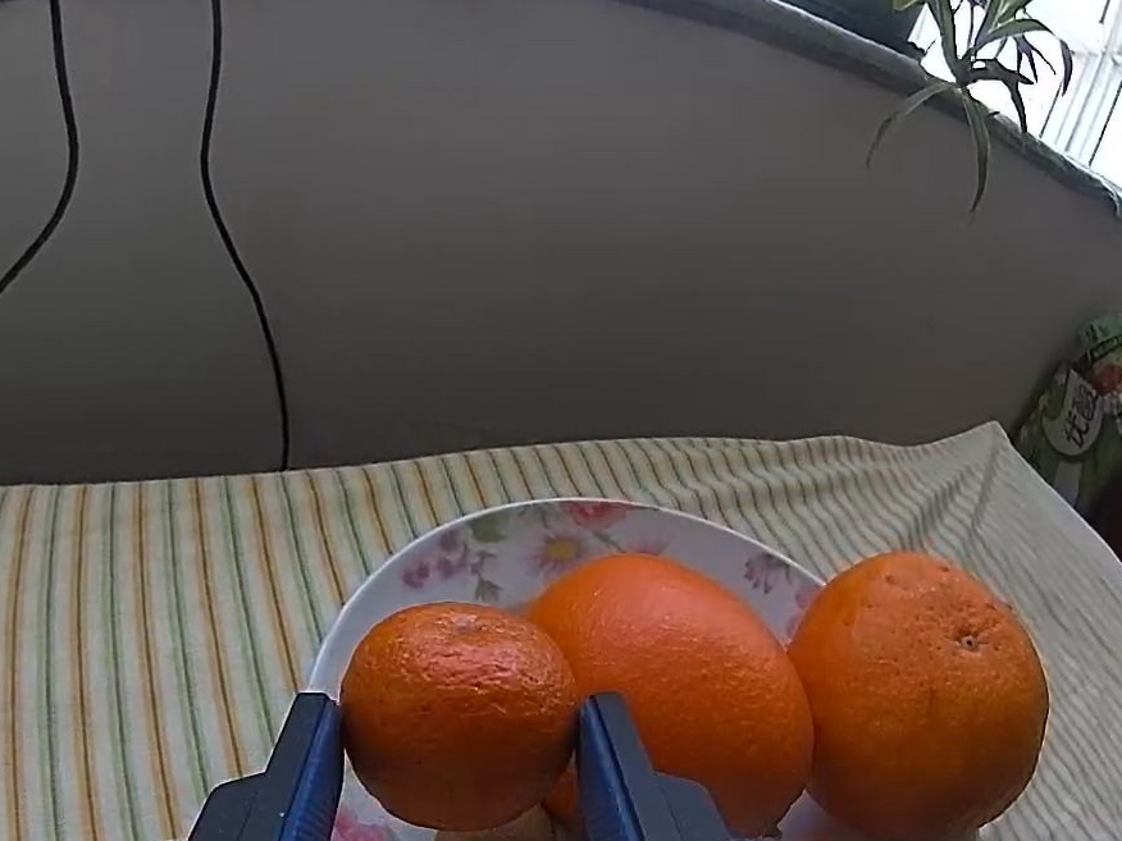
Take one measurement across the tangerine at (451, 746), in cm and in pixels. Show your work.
Real size ≈ 3.7 cm
Edge pixels: (437, 829), (476, 605)
Size in the image = √((476 − 437)² + (829 − 605)²) = 227 px
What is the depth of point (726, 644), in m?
0.151
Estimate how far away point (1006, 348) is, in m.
0.609
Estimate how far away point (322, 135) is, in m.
0.325
